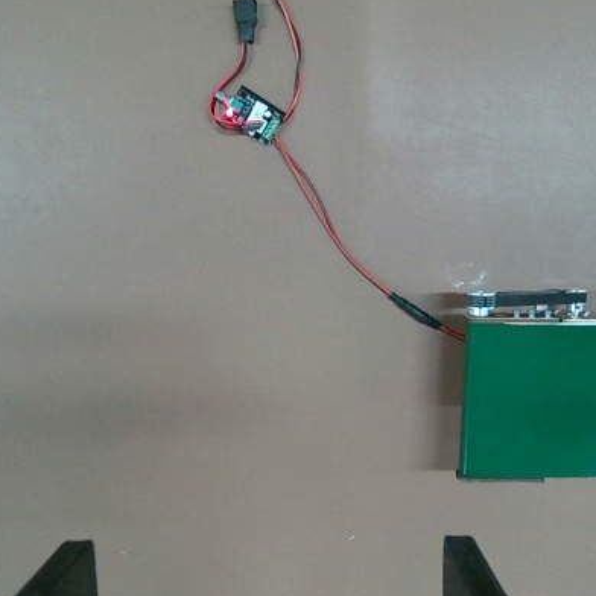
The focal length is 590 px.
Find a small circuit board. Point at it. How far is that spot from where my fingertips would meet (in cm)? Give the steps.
Where the fingertips would meet: at (273, 551), depth ~ 16.4 cm
Small circuit board: at (260, 116), depth ~ 54.9 cm
Forward = object depth - fingertip depth = 54.9 - 16.4 = 38.5 cm
Right of the fingertips ~ -3.6 cm
Down from the fingertips ~ -26.1 cm
Total distance = sqrt(forward**2 + right**2 + down**2) = sqrt(38.5**2 + (-3.6)**2 + (-26.1)**2) = 46.7 cm
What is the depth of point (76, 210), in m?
0.575
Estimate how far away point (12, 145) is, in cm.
56.3
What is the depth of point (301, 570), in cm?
64.9
